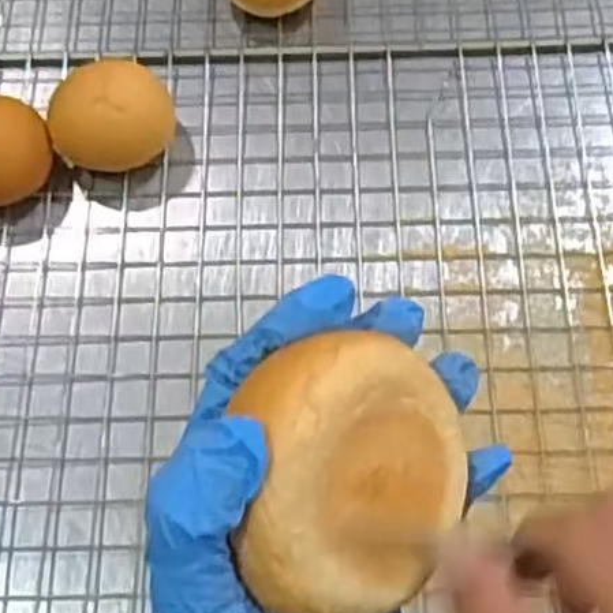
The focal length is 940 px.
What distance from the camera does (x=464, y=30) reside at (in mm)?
665

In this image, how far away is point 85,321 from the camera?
0.592 m

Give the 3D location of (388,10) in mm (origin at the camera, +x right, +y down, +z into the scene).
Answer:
(60, -217, 676)

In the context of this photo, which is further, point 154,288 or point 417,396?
point 154,288

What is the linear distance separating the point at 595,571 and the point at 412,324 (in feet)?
0.272

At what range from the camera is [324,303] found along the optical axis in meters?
0.258

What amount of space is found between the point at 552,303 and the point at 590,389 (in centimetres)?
5.8

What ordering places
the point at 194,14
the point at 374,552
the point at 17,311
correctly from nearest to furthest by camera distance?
1. the point at 374,552
2. the point at 17,311
3. the point at 194,14

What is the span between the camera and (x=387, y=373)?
25.2 centimetres

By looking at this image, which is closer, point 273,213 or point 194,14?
point 273,213

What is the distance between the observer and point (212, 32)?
67.5 cm

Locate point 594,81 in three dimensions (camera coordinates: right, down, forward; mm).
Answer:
(200, -157, 641)

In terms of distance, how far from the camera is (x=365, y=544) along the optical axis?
248 mm

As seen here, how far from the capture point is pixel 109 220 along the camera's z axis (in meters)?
0.622

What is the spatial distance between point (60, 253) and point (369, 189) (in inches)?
8.12

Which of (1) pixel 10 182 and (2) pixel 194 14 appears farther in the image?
(2) pixel 194 14

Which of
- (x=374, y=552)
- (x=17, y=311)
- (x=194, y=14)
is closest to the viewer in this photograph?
(x=374, y=552)

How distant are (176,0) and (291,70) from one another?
0.109 m

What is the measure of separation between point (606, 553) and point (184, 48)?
0.513 metres

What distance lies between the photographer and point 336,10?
67.6 cm

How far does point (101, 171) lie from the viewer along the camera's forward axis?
24.67 inches

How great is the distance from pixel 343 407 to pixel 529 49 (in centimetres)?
48.3

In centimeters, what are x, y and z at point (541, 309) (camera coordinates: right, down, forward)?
(14.5, 0.1, 57.6)
